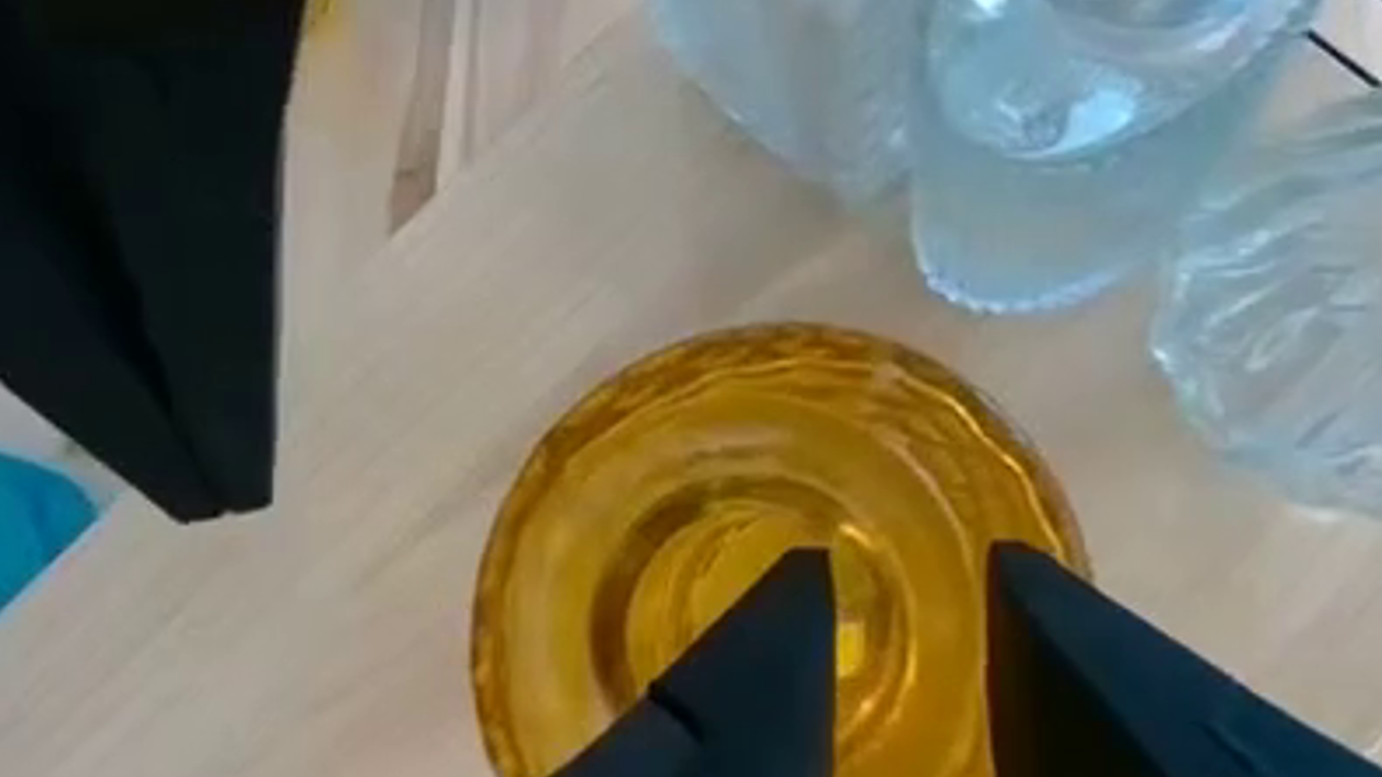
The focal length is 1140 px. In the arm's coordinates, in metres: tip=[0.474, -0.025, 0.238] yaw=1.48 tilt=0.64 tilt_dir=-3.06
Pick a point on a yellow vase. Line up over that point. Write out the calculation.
Yellow vase: at (673, 512)
Where the gripper would land: (913, 598)
Error right in the picture ~ -0.025 m
Error up in the picture ~ 0.010 m
Picture right, in the arm's axes = (cos(yaw), sin(yaw)) = (cos(1.48), sin(1.48)) = (0.091, 0.996)
Picture up, in the arm's axes = (-sin(yaw), cos(yaw)) = (-0.996, 0.091)
Move = error right * picture right + error up * picture up = -0.025 * (0.091, 0.996) + 0.010 * (-0.996, 0.091) = (-0.012, -0.024) m
New position = tip + move = (0.474, -0.025) + (-0.012, -0.024) = (0.462, -0.049) m
Distance to move = sqrt((-0.012)**2 + (-0.024)**2) = 0.027 m
Lined up already (within 0.02 m)? 0.027 >= 0.02, so no
